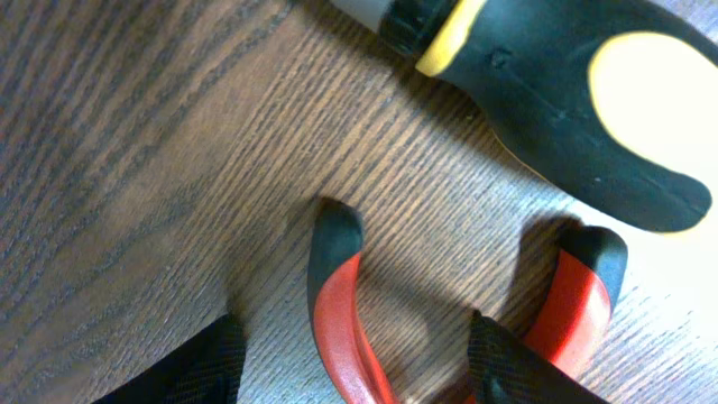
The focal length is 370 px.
[request] how far up or down should you move the gripper, in its own frame, to line up on the screwdriver at 587,73?
[reply] up: 0.066 m
[request] Camera distance of the screwdriver at 587,73?
[reply] 0.054 m
[request] Looking at the gripper, is the screwdriver at 587,73 off to its left or its right?
[reply] right
